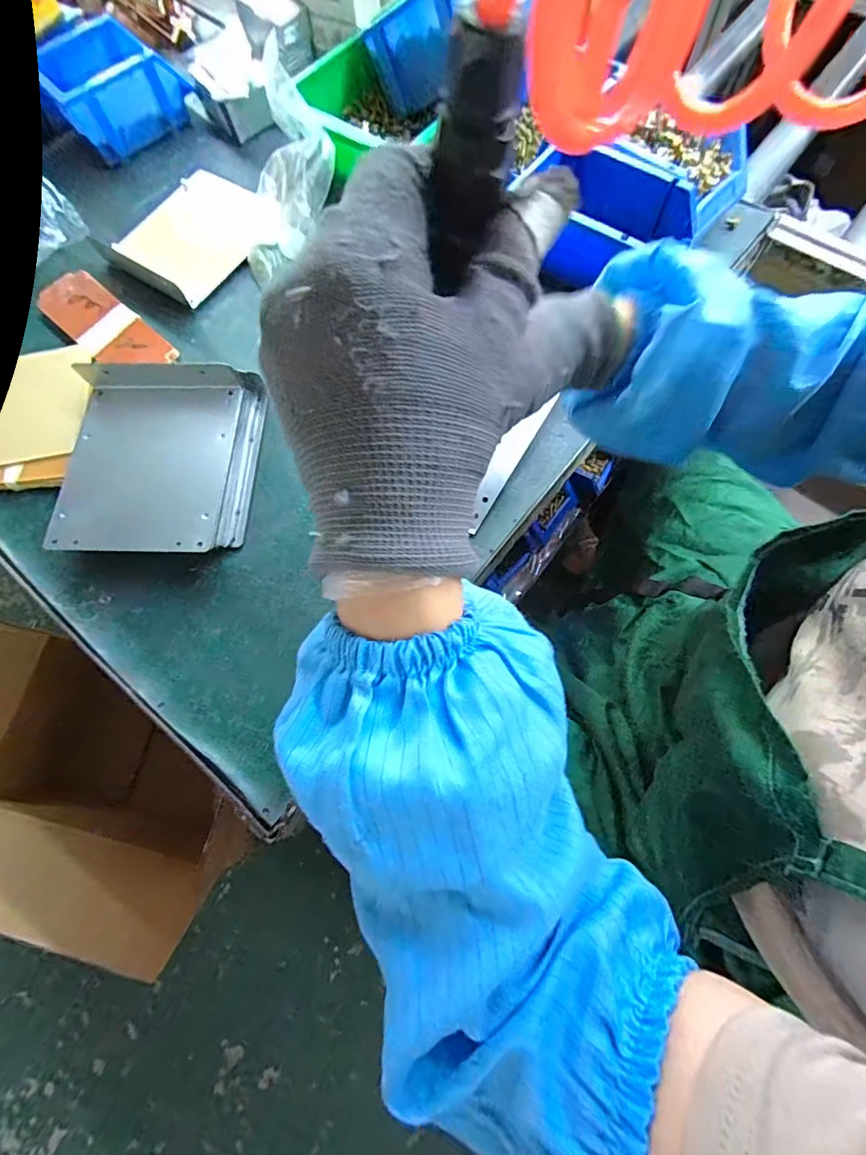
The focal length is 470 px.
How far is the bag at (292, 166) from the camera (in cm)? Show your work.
Endpoints: (276, 40), (261, 289)
Real size ≈ 25.4 cm
Size in pixels = √((276 − 261)² + (289 − 40)²) = 249 px
Distance = focal length × real size / size in pixels = 470 × 25.4 / 249 = 47.9 cm
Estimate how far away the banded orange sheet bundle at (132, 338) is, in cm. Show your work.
Endpoints: (65, 273), (169, 363)
Real size ≈ 14.1 cm
Size in pixels = √((169 − 65)² + (363 − 273)²) = 138 px
Distance = focal length × real size / size in pixels = 470 × 14.1 / 138 = 48.0 cm
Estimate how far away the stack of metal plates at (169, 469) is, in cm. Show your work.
Endpoints: (44, 547), (261, 381)
Real size ≈ 23.8 cm
Size in pixels = √((261 − 44)² + (547 − 381)²) = 273 px
Distance = focal length × real size / size in pixels = 470 × 23.8 / 273 = 41.0 cm
